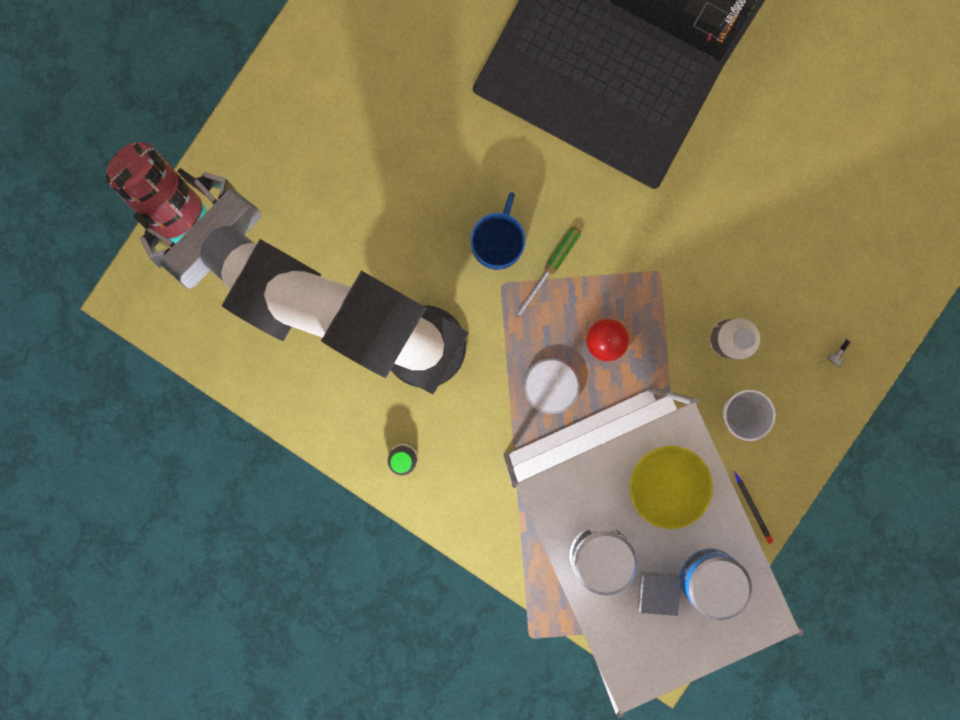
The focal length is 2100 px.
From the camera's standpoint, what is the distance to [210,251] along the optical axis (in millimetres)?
2839

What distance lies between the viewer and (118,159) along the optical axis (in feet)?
9.721

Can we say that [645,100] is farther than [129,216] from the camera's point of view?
No

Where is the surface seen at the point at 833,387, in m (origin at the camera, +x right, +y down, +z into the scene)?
(0.539, 0.042, 3.196)

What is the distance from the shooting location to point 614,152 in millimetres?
3178

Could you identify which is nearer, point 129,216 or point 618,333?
point 618,333

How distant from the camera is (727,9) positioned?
3.057m

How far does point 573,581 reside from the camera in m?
2.553

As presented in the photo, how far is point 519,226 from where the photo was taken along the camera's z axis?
3.091m

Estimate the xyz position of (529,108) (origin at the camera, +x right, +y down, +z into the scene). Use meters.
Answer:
(0.075, -0.381, 3.177)

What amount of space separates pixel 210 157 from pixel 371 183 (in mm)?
248

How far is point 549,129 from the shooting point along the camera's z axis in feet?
10.424

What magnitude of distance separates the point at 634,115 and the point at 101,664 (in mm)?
1599

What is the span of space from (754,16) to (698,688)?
150.1 cm

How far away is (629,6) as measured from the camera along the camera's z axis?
10.349 ft

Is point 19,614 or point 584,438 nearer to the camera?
point 584,438

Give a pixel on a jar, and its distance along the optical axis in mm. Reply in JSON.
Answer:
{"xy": [154, 190], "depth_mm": 2948}

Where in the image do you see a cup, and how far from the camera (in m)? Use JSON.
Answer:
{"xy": [749, 415], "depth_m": 3.191}

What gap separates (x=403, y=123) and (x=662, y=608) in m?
1.002
